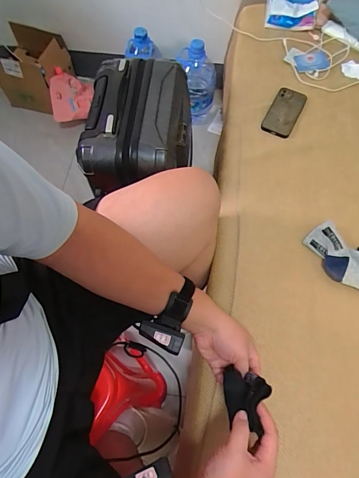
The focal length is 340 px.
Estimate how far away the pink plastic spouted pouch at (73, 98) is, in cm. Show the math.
Endpoints: (59, 67), (59, 122)
Actual size: about 22.1 cm
Size in the image = 122 - 67 = 55 px
Depth = focal length * actual size / size in the image = 340 * 22.1 / 55 = 136.6 cm
